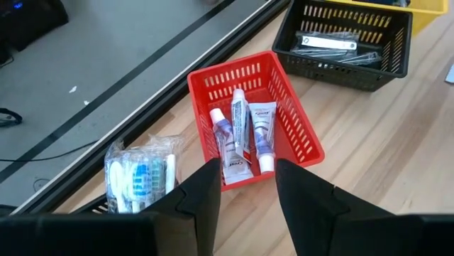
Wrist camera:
**Which arrow key, right or left, moves a cursor on this image from the small white tube seen at <262, 109> toward the toothbrush seen at <115, 170>? Answer in JSON.**
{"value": "left"}

**In the camera image, is it false that the small white tube seen at <262, 109> isn't on the toothbrush seen at <115, 170>'s left? Answer in JSON.**
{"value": "no"}

